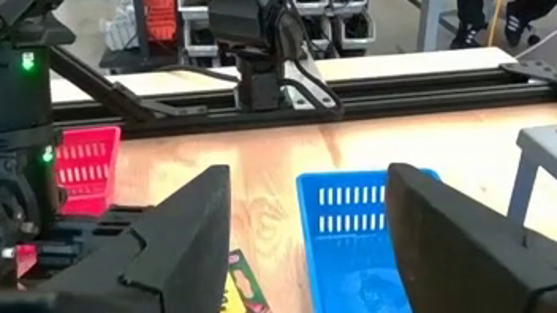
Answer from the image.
My fingers reach the blue basket at (x=341, y=275) once I move 53 millimetres to the right, 212 millimetres down and 224 millimetres forward.
